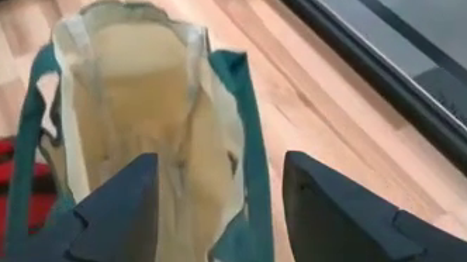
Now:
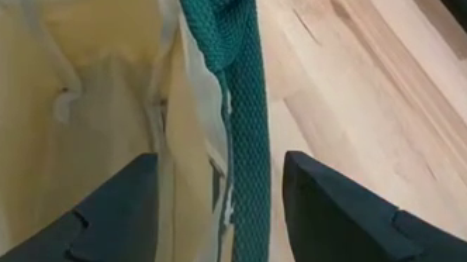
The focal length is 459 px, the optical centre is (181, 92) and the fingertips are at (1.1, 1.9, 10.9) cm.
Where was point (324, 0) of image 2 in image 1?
[293, 95]
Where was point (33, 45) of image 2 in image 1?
[94, 116]
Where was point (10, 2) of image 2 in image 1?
[87, 78]
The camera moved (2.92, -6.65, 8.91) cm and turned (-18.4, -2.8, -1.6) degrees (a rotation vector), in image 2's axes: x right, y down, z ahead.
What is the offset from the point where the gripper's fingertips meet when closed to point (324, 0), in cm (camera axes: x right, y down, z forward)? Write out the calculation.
Same point in image 1: (293, 95)
Lens distortion: small
Without the rotation = (293, 95) rotated by (18.4, 2.8, 1.6) degrees = (326, -55)
Parallax in y = -55 − 0 = -55 px
Pixels from centre = -55 − 92 = -147 px
Depth = (focal length × move down − pixels from centre × move ahead) ÷ parallax = (459 × (-6.65) − (-147) × 8.91) ÷ (-55) = (-3052.35 − (-1309.77)) ÷ (-55) = -1742.58 ÷ (-55) = 31.7 cm
Right of the camera = (x − centre x) × depth ÷ focal length = (324 − 181) × 31.7 ÷ 459 = 9.9 cm
Down from the camera = (y − centre y) × depth ÷ focal length = (0 − 92) × 31.7 ÷ 459 = -6.4 cm
From the fingertips = (right, down, depth) − fingertips = (9.9, -6.4, 31.7) − (1.1, 1.9, 10.9) = (8.8, -8.3, 20.8) cm
Would closing now pinch that exact spot? no
